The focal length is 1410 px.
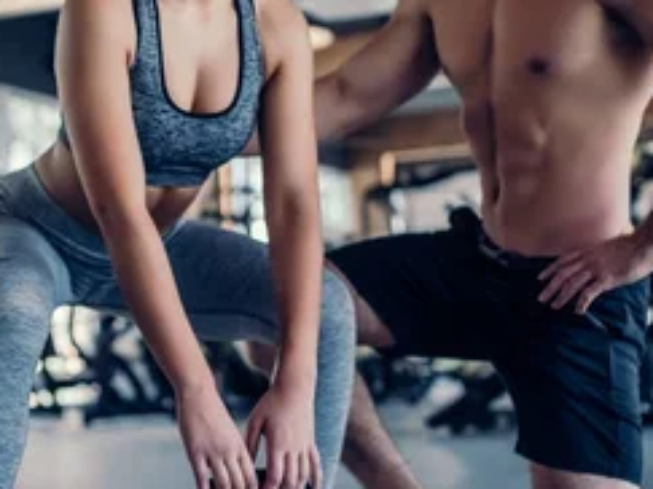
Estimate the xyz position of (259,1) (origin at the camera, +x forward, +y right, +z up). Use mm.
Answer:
(1849, -88, 321)

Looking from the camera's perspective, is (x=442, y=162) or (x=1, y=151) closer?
(x=1, y=151)

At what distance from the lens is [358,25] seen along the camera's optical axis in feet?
38.5

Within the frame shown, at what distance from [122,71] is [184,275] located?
35 centimetres

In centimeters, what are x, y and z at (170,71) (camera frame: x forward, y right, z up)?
(173, -19, 22)

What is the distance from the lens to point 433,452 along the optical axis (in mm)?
5183

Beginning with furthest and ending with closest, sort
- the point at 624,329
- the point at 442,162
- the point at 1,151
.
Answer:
the point at 442,162, the point at 1,151, the point at 624,329

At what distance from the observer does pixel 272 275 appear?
5.82ft

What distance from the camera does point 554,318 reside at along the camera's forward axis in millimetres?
2030

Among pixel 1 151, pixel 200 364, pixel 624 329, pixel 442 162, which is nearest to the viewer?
pixel 200 364

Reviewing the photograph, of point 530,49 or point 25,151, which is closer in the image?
point 530,49

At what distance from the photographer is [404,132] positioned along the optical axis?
15.5 m

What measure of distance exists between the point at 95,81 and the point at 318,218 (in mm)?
320

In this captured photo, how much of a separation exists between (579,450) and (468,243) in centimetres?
35

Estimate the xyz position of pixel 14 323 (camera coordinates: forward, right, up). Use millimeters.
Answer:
(1649, -370, -95)

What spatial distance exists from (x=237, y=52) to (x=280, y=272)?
29 centimetres

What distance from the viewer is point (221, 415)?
1561 mm

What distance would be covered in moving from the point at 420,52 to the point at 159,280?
77 centimetres

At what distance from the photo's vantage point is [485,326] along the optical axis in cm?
210

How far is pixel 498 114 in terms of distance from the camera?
2.12 metres

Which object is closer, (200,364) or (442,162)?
(200,364)

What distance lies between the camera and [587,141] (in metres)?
2.07

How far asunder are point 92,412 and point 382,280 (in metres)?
5.96
